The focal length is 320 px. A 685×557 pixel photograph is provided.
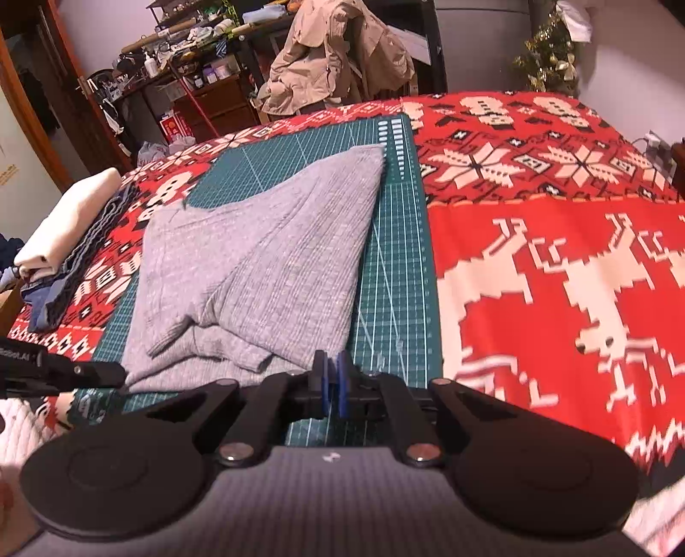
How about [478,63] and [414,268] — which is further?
[478,63]

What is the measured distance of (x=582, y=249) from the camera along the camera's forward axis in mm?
176

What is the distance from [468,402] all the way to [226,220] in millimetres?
257

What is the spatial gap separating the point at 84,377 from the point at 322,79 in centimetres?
105.9

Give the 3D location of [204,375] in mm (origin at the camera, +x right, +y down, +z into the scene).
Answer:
(-80, 60, 186)

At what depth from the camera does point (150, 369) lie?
193mm

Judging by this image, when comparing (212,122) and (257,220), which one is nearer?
(257,220)

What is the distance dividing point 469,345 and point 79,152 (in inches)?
127.65

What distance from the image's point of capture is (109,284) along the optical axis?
0.31 metres

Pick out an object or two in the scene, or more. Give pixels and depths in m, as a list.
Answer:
- green cutting mat [394, 274]: 0.208 m
- red Christmas-patterned blanket [557, 257]: 0.179 m
- sweater [257, 257]: 0.219 m

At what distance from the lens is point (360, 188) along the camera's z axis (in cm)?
25.4

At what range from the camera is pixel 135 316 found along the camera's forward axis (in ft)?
0.79

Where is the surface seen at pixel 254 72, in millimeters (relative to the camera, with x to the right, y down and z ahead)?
(-409, -1127, 1413)

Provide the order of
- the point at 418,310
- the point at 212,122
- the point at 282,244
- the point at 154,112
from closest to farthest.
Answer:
the point at 418,310 < the point at 282,244 < the point at 212,122 < the point at 154,112

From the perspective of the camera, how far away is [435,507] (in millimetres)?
40

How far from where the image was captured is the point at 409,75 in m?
1.03

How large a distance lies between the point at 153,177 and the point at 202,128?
149.9cm

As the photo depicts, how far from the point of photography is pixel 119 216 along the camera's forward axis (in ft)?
1.40
